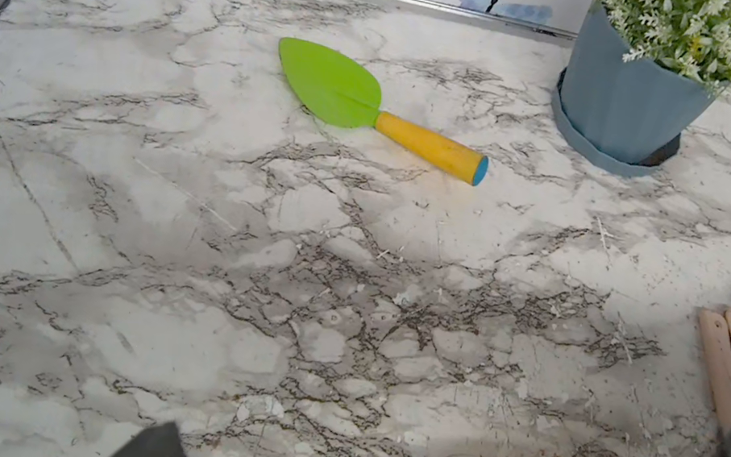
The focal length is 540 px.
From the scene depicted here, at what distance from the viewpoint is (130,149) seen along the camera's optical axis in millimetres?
421

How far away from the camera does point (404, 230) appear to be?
1.393 feet

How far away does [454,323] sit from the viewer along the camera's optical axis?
39.5 centimetres

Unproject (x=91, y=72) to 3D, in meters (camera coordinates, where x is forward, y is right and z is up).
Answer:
(0.450, -0.213, 0.118)

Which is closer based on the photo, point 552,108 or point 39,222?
point 39,222

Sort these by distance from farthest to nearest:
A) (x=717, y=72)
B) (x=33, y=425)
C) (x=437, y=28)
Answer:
(x=437, y=28), (x=717, y=72), (x=33, y=425)

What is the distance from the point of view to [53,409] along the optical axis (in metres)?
0.34

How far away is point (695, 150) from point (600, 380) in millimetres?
283

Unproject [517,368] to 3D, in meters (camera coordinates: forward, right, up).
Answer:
(0.386, 0.109, -0.090)

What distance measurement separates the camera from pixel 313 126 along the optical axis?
0.46 metres

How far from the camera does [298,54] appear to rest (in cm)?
47.4

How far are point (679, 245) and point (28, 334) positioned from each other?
1.594 feet

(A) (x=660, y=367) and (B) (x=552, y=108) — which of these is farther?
(B) (x=552, y=108)

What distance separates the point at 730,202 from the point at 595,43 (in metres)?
0.22

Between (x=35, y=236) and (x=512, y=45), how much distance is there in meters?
0.45

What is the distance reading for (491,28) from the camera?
0.56 meters

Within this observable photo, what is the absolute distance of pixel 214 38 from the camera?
489 millimetres

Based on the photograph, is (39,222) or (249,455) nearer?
(249,455)

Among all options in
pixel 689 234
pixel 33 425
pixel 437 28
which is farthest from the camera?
pixel 437 28

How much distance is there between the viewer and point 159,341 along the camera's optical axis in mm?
363

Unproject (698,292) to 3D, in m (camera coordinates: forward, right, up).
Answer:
(0.439, 0.283, -0.050)

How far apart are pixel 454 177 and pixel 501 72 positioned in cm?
14.9

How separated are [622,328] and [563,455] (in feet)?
0.35
